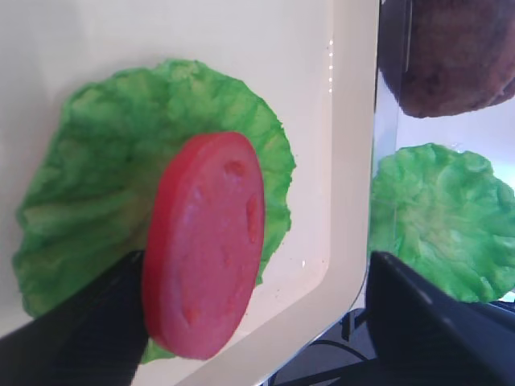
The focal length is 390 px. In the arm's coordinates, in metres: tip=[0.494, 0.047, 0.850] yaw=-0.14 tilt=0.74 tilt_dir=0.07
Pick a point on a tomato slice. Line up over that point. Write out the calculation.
Tomato slice: pixel (205, 242)
Spot straight below the gripper: (232, 252)
Offset right in the image ≈ -0.013 m
Offset up in the image ≈ 0.009 m
Image right, in the arm's axes = (cos(yaw), sin(yaw)) = (cos(-0.14), sin(-0.14)) = (0.990, -0.140)
Image up, in the arm's axes = (-sin(yaw), cos(yaw)) = (0.140, 0.990)
Move = offset right · image right + offset up · image up = -0.013 · (0.990, -0.140) + 0.009 · (0.140, 0.990) = (-0.012, 0.011) m
New position = tip + move = (0.494, 0.047) + (-0.012, 0.011) = (0.482, 0.058) m
Length of the move = √((-0.012)² + 0.011²) = 0.016 m
Already lined up (within 0.02 m)? 0.016 < 0.02, so yes
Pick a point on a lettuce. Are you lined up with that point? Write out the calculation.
Lettuce: pixel (105, 185)
Spot straight below the gripper: (232, 252)
Offset right in the image ≈ -0.026 m
Offset up in the image ≈ 0.022 m
Image right, in the arm's axes = (cos(yaw), sin(yaw)) = (cos(-0.14), sin(-0.14)) = (0.990, -0.140)
Image up, in the arm's axes = (-sin(yaw), cos(yaw)) = (0.140, 0.990)
Move = offset right · image right + offset up · image up = -0.026 · (0.990, -0.140) + 0.022 · (0.140, 0.990) = (-0.023, 0.025) m
New position = tip + move = (0.494, 0.047) + (-0.023, 0.025) = (0.471, 0.072) m
Length of the move = √((-0.023)² + 0.025²) = 0.034 m
Lined up (within 0.02 m)? 0.034 ≥ 0.02, so no
